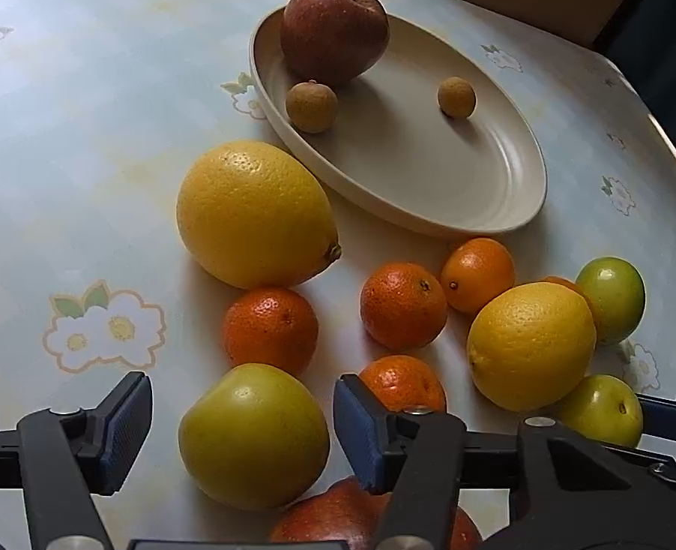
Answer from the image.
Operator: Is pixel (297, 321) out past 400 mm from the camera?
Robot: No
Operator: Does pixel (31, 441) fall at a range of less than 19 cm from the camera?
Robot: Yes
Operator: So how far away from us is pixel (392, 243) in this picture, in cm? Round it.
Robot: 28 cm
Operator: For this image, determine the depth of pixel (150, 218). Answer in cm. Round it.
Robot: 23 cm
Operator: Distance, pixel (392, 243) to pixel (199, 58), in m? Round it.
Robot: 0.16 m
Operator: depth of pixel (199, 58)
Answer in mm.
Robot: 303 mm
